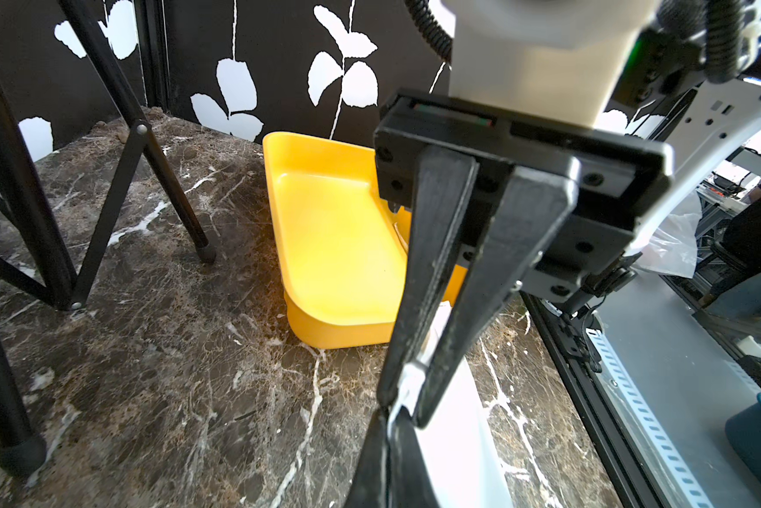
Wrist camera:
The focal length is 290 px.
- Where is the yellow tray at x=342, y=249 left-right relative to the gripper fingers, and how far, in cm? A rough figure will do.
- 6 cm left or so.
- Report the distance the yellow tray lies ahead of the fingertips along the gripper's heading. Use cm. A rough figure will do.
- Looks like 33 cm.
